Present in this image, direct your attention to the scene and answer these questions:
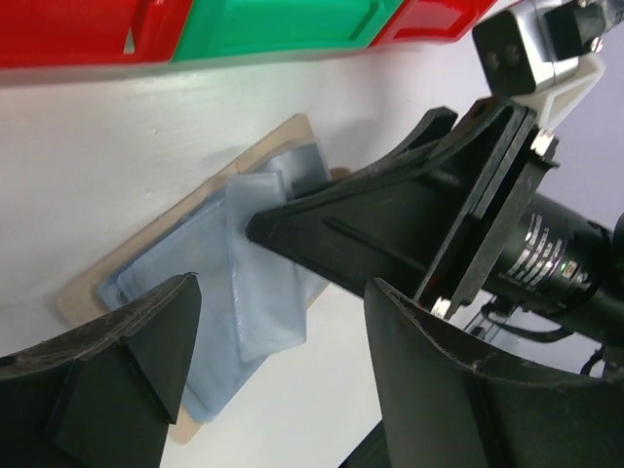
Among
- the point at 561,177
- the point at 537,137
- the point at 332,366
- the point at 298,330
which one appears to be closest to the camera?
the point at 537,137

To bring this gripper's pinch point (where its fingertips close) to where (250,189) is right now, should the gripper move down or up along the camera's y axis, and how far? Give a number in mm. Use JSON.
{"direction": "up", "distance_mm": 39}

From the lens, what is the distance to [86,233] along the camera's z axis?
0.16 m

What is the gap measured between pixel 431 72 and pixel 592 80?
6.87 inches

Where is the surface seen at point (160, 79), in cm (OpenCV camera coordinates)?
(-6.3, -6.4, 17.4)

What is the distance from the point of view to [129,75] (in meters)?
0.16

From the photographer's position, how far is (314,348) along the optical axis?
0.934 feet

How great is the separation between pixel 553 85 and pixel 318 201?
0.408 ft

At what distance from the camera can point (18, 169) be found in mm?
139

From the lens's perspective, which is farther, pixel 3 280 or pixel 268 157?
pixel 268 157

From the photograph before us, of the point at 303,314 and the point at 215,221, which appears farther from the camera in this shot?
the point at 303,314

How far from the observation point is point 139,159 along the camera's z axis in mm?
172

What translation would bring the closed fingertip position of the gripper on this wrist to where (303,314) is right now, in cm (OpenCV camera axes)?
(0.7, 2.5, 7.8)

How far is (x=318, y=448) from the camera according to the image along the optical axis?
1.006 feet

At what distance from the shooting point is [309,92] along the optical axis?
0.802 feet

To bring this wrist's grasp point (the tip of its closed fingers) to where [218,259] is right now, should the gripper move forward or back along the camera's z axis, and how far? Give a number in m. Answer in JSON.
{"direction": "forward", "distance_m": 0.049}

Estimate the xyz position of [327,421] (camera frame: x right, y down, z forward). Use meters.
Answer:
(0.011, 0.139, 0.311)

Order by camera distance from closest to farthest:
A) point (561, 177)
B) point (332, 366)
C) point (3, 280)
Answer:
1. point (3, 280)
2. point (332, 366)
3. point (561, 177)

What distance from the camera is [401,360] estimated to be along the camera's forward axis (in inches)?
3.82

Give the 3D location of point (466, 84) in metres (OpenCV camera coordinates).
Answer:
(0.147, -0.143, 0.410)

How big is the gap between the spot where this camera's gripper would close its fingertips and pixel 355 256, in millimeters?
50

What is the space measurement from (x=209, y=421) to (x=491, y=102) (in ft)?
0.67

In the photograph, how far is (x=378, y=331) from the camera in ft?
0.40

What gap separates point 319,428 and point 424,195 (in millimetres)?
203

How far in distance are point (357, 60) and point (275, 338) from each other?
0.18 meters
